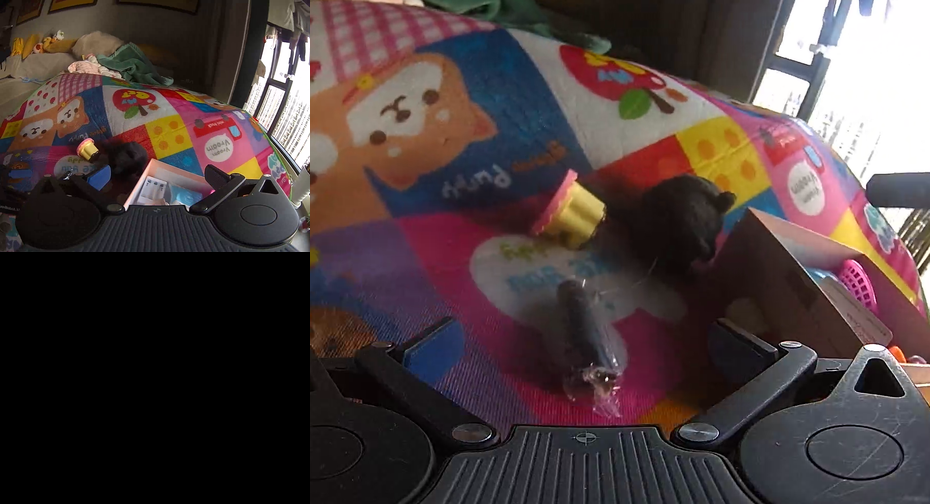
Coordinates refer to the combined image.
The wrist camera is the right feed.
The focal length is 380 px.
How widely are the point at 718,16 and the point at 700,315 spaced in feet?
2.368

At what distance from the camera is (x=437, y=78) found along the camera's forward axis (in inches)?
12.43

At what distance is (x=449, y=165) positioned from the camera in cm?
30.7

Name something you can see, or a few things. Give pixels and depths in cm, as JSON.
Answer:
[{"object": "cardboard box", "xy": [783, 294], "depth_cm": 26.4}, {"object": "black plush toy", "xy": [679, 227], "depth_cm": 29.5}, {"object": "pink basket", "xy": [859, 284], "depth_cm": 34.2}]

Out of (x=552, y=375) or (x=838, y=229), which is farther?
(x=838, y=229)

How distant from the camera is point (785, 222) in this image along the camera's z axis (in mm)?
353

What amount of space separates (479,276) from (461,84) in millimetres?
213

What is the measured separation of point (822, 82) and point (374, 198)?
295.6 cm

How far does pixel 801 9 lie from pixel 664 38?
262.1 centimetres

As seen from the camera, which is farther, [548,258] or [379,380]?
[548,258]

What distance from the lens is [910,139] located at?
181.7 cm

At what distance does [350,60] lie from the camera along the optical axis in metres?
0.285

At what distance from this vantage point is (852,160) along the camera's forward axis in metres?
2.250

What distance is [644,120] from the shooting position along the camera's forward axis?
1.223ft

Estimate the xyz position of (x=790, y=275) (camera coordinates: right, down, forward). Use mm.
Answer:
(125, 18, 263)

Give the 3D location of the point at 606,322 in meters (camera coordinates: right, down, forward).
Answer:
(-0.008, 0.044, 0.237)

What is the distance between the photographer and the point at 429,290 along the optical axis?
0.195 meters

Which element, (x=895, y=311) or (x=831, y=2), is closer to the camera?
(x=895, y=311)
